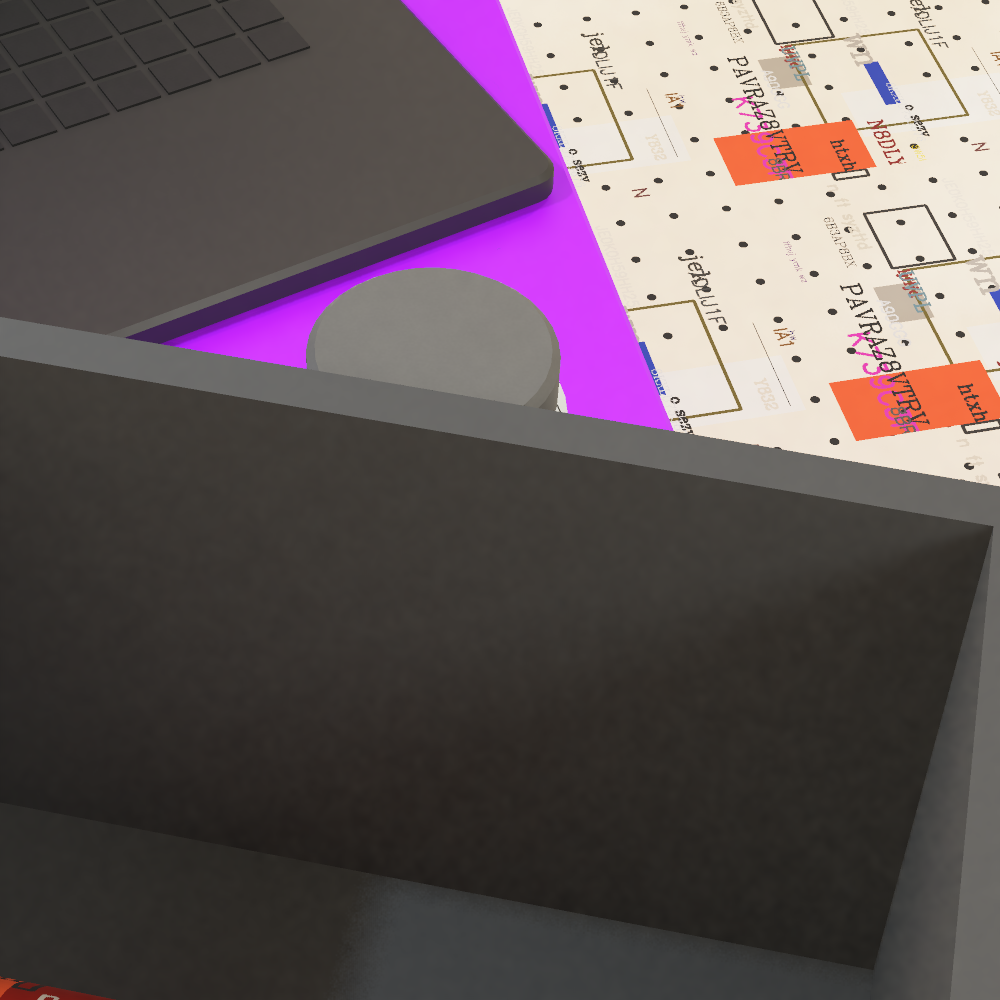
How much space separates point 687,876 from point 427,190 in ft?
0.94

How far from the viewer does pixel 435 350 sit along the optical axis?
0.56m

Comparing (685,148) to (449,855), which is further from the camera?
(685,148)

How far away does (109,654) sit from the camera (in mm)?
593

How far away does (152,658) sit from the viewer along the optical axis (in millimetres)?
590

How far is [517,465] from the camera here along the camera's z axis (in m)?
0.52

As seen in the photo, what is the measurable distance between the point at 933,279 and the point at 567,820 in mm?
1196

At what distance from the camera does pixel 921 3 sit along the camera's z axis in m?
1.96

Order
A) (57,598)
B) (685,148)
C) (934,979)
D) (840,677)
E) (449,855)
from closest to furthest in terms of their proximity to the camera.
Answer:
1. (934,979)
2. (840,677)
3. (57,598)
4. (449,855)
5. (685,148)

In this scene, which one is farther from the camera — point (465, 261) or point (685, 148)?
point (685, 148)

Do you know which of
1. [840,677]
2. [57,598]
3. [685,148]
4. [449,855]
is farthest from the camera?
[685,148]

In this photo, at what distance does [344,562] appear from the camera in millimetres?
550

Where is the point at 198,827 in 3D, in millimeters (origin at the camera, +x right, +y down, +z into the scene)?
(-78, 84, 639)

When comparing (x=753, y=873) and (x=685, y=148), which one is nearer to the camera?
(x=753, y=873)

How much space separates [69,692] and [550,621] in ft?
0.43

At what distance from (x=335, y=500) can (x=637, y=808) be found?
11.7 cm

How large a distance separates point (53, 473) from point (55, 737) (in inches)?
3.92

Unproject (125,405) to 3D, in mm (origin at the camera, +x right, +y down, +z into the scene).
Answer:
(-80, -20, 527)

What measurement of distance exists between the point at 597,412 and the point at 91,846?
0.706ft

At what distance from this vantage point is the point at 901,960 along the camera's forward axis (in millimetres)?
542

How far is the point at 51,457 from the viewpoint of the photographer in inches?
21.44

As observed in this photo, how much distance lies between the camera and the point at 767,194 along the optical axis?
179.7cm

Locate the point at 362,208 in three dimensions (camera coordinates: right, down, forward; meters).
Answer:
(-0.045, -0.094, 0.803)
